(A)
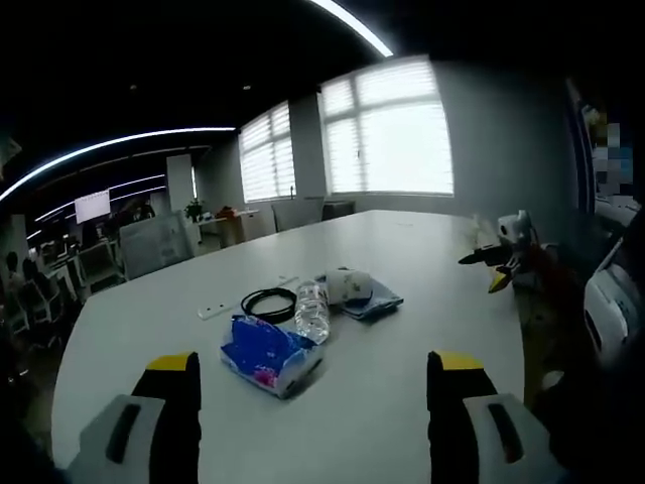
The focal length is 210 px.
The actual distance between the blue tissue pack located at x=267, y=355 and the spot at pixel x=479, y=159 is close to 233.8 centimeters.
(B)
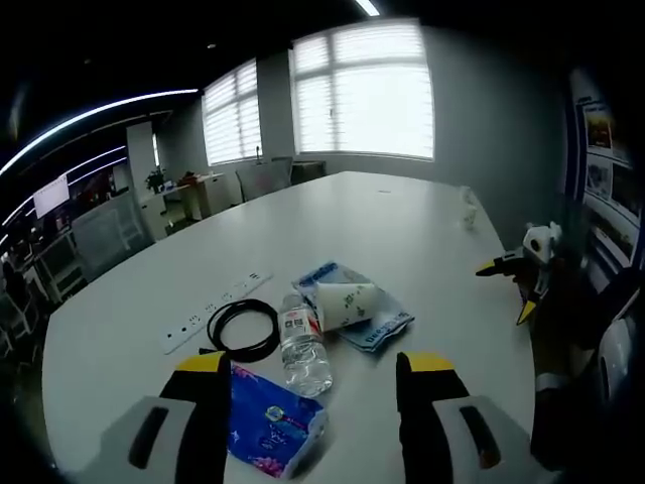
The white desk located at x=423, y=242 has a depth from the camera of 55.8 centimeters.
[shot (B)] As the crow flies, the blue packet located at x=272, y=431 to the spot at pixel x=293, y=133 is 282.3 centimeters.
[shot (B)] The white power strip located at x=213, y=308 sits 37.5 centimeters from the camera.
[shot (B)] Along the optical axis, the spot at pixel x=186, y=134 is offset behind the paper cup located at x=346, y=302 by 341.8 centimeters.
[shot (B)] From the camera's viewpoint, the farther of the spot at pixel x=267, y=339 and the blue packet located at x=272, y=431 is the spot at pixel x=267, y=339.
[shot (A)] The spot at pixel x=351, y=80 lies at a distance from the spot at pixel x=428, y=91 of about 108.5 centimeters.
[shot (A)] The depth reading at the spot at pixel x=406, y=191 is 218.4 centimeters.
